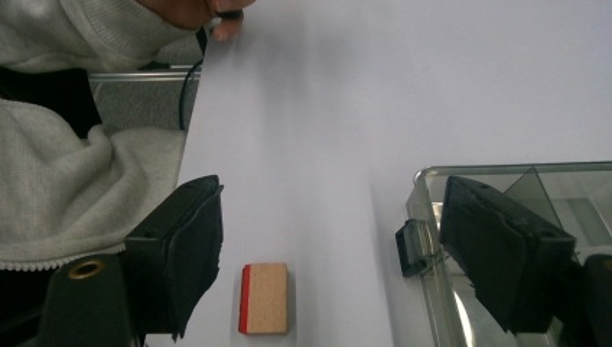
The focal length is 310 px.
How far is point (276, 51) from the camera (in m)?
0.290
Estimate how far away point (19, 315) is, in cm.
18.1
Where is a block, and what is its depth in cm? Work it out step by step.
Pixel: (264, 298)
Edges: (240, 299), (287, 299)
Size in the image = 287 − 240 = 47 px
Physical size ≈ 2.5 cm
Distance = focal length × physical size / size in the image = 310 × 2.5 / 47 = 16.5 cm
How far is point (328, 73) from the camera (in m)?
0.275
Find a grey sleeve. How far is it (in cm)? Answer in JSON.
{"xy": [65, 188], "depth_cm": 20.7}
